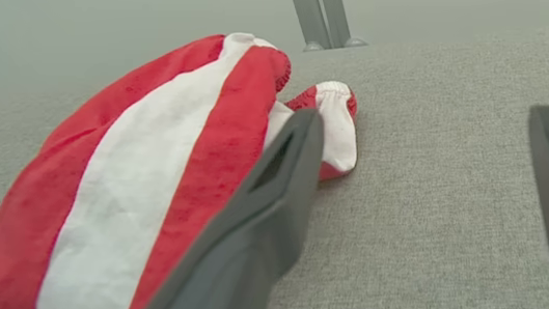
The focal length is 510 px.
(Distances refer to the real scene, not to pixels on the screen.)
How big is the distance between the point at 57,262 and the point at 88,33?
0.773 metres

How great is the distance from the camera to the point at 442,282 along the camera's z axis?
234 millimetres

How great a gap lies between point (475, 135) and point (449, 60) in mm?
120

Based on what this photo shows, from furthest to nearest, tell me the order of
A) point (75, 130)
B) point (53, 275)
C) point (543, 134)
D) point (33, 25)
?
point (33, 25)
point (75, 130)
point (53, 275)
point (543, 134)

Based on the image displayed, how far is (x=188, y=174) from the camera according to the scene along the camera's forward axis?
23.8cm

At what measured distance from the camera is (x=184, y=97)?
25.3 cm

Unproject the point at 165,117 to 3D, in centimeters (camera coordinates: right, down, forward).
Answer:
(-4.7, -1.7, 24.9)

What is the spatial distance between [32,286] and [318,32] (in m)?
0.648

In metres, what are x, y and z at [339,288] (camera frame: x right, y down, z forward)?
(0.031, 0.063, 0.252)

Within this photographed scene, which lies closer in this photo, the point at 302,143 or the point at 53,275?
the point at 302,143

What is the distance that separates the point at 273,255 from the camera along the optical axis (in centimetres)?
8.9

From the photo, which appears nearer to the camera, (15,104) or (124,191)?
(124,191)

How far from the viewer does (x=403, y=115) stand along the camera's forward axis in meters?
0.344

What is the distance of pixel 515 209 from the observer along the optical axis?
249mm

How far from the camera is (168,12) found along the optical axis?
2.853 ft

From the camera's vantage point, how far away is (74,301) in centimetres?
23.3

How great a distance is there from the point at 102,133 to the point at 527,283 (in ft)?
0.651

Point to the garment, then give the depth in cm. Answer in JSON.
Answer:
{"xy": [127, 199], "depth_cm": 23.7}
